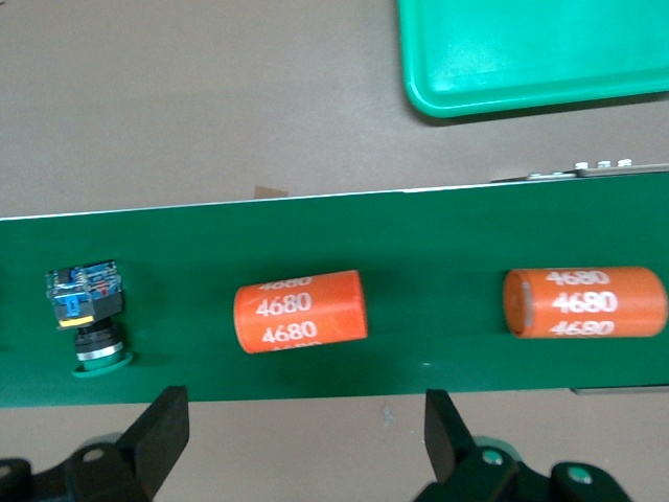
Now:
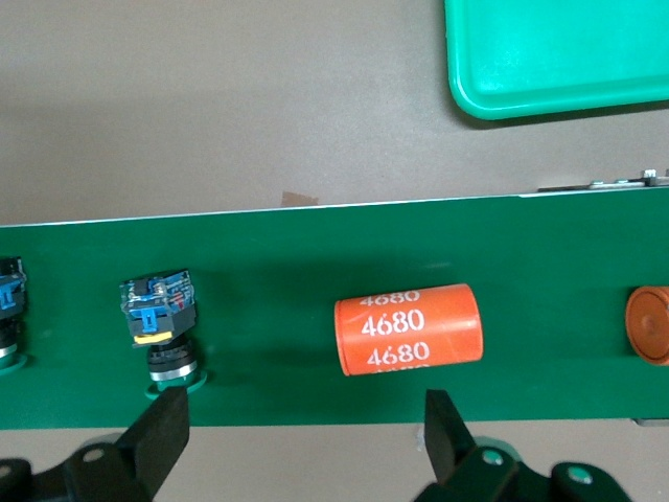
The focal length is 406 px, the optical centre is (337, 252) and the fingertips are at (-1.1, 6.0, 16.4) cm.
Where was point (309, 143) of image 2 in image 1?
[279, 141]
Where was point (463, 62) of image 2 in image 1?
[417, 64]
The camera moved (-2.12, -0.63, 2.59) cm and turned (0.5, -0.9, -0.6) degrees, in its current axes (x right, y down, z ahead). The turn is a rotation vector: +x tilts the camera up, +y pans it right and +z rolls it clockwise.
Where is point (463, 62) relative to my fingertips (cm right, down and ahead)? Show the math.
In image 1: (417, 64)
Lens distortion: small
With the camera's turn undone = (417, 64) rotated by (-0.5, 0.9, 0.6) degrees = (425, 69)
Disparity in x = 425 - 463 = -38 px
Pixels from centre = 425 - 337 = 88 px
Depth = (focal length * move right - pixels from centre * move ahead) / disparity = (406 * (-2.12) - 88 * 2.59) / (-38) = (-860.72 - 227.92) / (-38) = -1088.64 / (-38) = 28.6 cm
Right of the camera ≈ 9.0 cm
Down from the camera ≈ -13.6 cm
From the fingertips = (right, down, depth) - fingertips = (9.0, -13.6, 28.6) - (-1.1, 6.0, 16.4) = (10.1, -19.6, 12.2) cm
Between the fingers? no
